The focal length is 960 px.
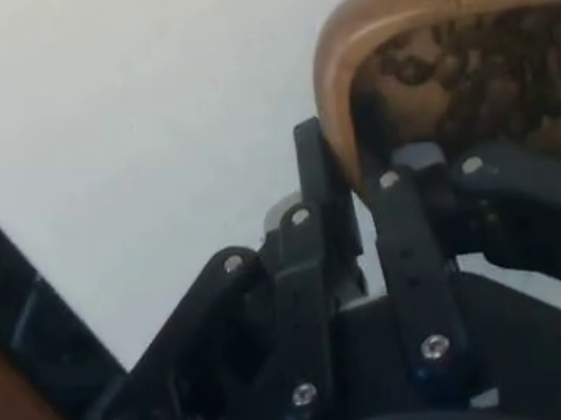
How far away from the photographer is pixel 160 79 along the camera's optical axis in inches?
18.41

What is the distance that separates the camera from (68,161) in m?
0.538

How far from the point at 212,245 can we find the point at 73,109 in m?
0.105

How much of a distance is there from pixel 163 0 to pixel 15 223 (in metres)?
0.226

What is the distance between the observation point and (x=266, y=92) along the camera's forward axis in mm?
445

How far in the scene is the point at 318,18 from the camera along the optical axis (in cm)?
40.8

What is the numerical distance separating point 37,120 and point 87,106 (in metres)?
0.041

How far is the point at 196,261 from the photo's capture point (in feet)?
1.799

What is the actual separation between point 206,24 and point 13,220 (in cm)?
23.1

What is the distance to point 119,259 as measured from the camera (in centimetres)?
58.0

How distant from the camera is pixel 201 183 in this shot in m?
0.504

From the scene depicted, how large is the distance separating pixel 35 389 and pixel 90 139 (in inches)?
15.18

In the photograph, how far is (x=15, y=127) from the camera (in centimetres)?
53.7

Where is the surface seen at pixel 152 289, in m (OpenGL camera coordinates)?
(-0.079, -0.049, -0.587)

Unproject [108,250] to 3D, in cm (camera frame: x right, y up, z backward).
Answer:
(-10.5, -2.4, -57.8)

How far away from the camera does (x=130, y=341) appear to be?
637 mm

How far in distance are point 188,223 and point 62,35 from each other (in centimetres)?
12.1

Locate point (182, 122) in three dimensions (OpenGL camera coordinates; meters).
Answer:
(-0.049, 0.043, -0.480)
